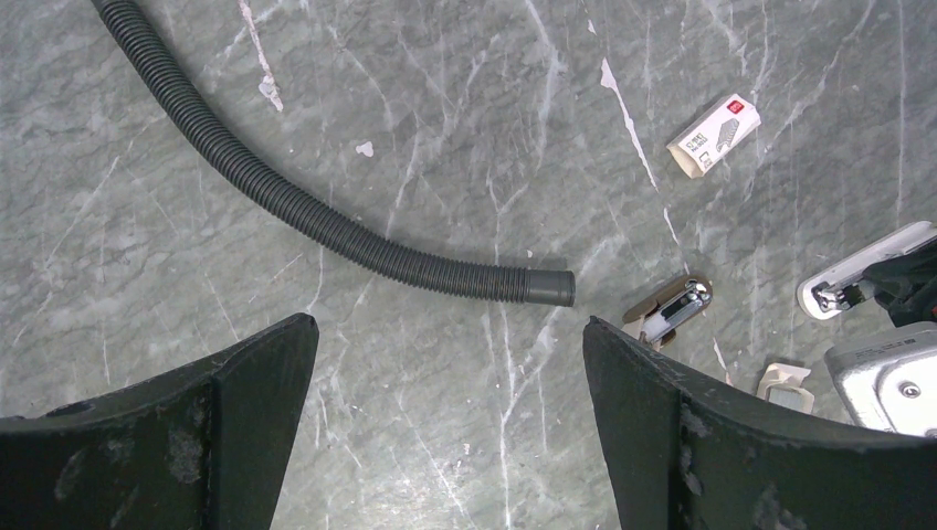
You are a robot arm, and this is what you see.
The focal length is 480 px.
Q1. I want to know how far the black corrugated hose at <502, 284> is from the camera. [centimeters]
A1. Approximately 31.5 centimeters.

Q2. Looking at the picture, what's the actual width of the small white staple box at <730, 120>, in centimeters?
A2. Approximately 2.9 centimeters.

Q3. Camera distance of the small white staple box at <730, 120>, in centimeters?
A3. Approximately 31.7 centimeters.

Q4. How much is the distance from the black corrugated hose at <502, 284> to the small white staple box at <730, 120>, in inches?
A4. Approximately 7.4 inches.

